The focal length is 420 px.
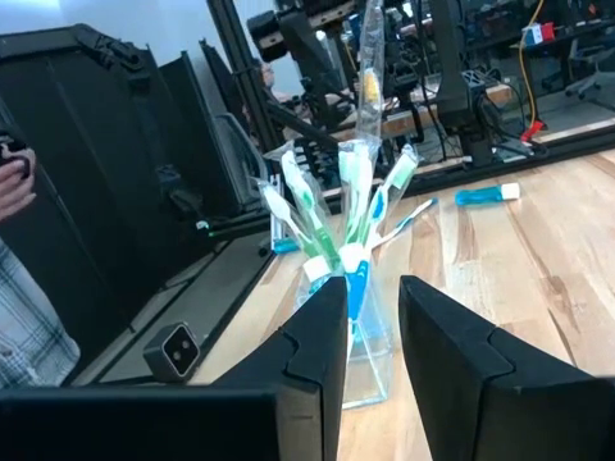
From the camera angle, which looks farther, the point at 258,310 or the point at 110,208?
the point at 110,208

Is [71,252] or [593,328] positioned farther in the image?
[71,252]

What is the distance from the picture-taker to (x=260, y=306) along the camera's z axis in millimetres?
557

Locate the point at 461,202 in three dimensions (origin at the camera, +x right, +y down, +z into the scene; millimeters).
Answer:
(240, -43, 636)

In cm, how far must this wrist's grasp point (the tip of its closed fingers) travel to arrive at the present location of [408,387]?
25.9

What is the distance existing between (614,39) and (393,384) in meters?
5.086

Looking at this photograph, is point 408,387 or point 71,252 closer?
point 408,387

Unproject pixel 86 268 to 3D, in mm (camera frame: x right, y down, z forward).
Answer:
(-1332, 229, 2646)

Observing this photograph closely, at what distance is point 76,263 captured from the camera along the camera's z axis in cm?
259.0

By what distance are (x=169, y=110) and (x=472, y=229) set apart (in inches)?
138.57

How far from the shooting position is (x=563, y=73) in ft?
13.242

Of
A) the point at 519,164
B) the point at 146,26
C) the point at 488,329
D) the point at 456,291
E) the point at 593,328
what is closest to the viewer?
the point at 488,329

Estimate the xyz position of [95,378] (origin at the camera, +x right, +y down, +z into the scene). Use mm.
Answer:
(-1131, 794, 2333)

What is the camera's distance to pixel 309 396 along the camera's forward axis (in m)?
0.053

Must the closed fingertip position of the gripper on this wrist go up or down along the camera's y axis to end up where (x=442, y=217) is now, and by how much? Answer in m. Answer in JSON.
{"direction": "up", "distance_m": 0.039}

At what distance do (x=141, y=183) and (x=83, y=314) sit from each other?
1.113 meters

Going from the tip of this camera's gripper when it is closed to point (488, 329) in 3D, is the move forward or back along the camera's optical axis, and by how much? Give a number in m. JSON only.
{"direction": "back", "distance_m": 0.035}

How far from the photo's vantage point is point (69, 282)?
2.523 meters

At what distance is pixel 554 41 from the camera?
3.710m

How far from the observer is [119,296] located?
2833 millimetres

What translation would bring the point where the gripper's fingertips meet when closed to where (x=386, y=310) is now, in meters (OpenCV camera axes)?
(0.066, 0.067, 0.339)

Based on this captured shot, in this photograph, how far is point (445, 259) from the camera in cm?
50.2

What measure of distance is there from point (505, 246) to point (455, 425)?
461 mm

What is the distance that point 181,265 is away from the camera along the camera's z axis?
11.437 feet

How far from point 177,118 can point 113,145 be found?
722mm

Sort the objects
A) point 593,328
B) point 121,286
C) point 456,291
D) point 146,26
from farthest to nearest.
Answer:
1. point 146,26
2. point 121,286
3. point 456,291
4. point 593,328

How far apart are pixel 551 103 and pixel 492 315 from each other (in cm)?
473.3
